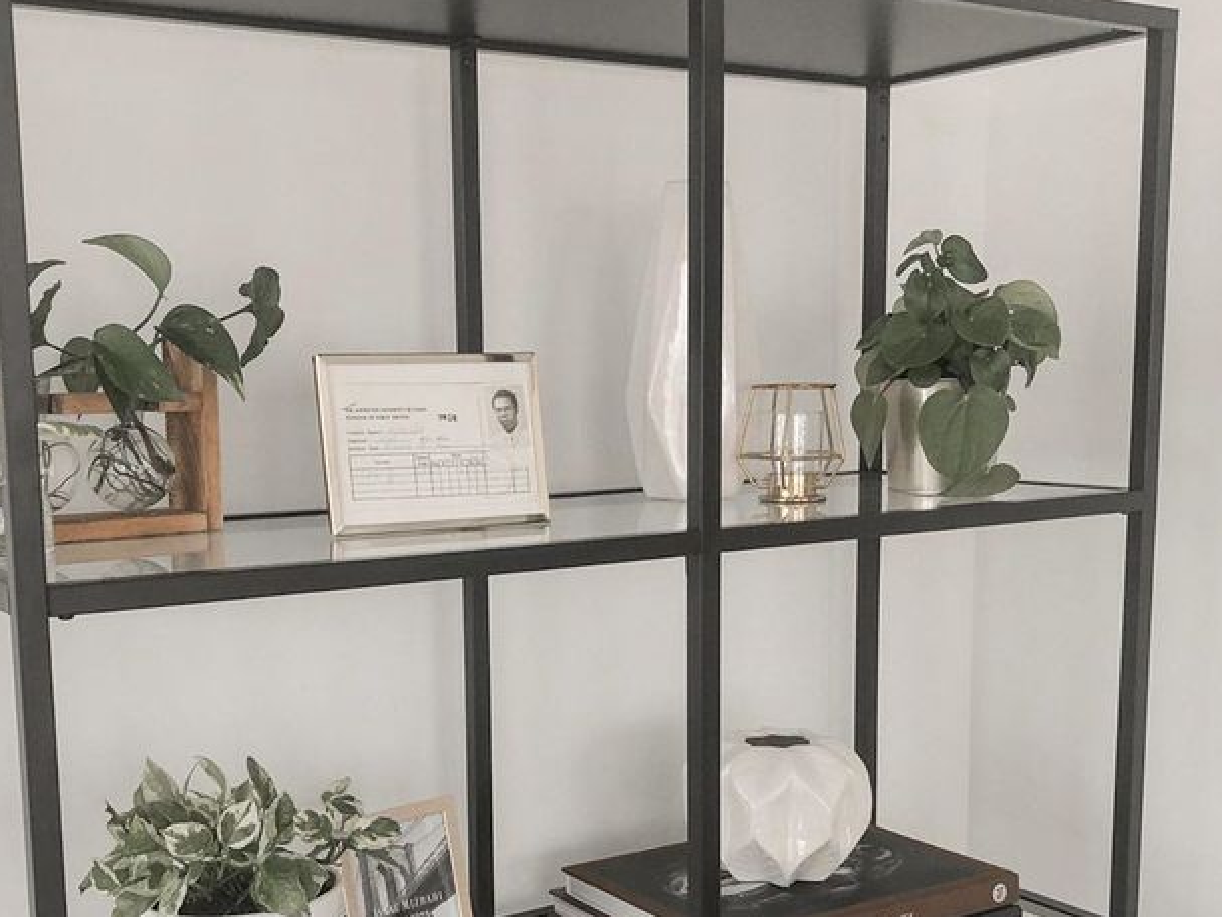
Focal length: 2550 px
Could you estimate how far the white faceted geometric vase at pixel column 670, row 358 is from the camera (meters)? Digits only. Answer: 2.09
Could you check if the point at column 551, row 636 is closer to the camera than 4 m? Answer: Yep.
Compare the depth of the point at column 145, row 851 and the point at column 1176, row 857; which is closer to the camera? Answer: point at column 145, row 851
Given 0.92 m, is the point at column 280, row 83 nearer the camera than that? Answer: Nope.
For the log: distance between the white faceted geometric vase at pixel column 670, row 358 and the point at column 145, row 851 (meters)? Digits only. Answer: 0.60
